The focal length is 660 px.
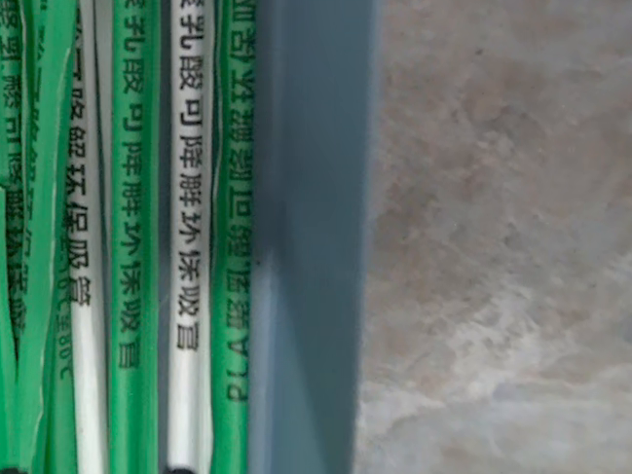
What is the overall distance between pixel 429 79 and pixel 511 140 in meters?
0.020

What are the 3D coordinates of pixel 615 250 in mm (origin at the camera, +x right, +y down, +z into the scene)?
(58, 1, 159)

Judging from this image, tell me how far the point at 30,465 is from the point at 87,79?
0.257 feet

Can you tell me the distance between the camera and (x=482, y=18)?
0.468ft

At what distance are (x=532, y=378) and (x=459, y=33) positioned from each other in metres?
0.071

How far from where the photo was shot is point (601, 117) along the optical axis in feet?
0.497

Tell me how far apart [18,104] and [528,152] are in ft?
0.345

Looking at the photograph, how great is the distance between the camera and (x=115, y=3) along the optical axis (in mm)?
119

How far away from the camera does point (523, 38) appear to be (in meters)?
0.145

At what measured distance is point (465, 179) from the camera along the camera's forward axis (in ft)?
0.496

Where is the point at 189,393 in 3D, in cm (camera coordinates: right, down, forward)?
(-2.8, 3.1, 14.5)

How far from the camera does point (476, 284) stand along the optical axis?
0.518 ft

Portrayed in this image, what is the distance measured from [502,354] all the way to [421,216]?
0.109ft

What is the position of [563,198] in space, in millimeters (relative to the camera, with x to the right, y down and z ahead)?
(47, -9, 155)

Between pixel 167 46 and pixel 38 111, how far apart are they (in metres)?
0.029

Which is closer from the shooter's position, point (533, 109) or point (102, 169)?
point (102, 169)

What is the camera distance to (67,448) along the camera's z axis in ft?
0.471

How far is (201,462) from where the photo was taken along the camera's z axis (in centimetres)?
15.1

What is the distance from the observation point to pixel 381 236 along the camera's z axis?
15.2 cm
